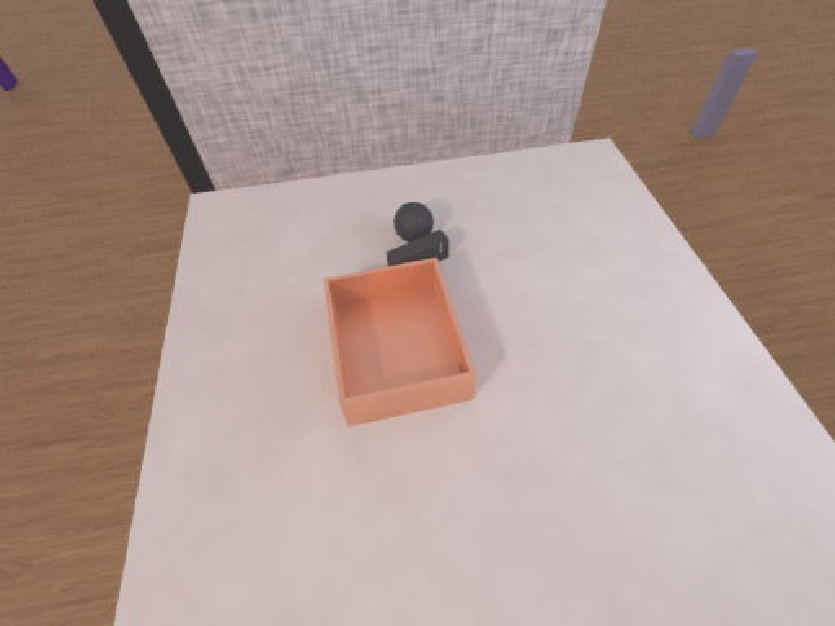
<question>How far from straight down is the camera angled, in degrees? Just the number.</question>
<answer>37</answer>
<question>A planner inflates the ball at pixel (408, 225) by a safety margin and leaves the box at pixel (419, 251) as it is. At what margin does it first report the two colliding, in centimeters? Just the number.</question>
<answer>0.9</answer>
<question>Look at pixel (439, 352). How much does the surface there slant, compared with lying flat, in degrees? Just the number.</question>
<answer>0</answer>
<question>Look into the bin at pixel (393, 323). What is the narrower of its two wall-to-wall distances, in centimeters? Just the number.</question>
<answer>13.0</answer>
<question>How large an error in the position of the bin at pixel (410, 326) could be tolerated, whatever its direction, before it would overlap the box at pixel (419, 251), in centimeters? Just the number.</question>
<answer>2.1</answer>
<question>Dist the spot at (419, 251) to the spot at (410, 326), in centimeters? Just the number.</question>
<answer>10.5</answer>
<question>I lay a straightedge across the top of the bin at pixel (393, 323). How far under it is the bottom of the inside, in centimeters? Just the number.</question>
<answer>4.9</answer>
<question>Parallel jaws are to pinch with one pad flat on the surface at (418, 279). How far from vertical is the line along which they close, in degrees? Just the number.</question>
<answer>90</answer>
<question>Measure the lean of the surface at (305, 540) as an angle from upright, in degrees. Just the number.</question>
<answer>90</answer>
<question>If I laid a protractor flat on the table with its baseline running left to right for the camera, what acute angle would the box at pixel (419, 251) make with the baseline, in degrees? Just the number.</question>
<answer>29</answer>
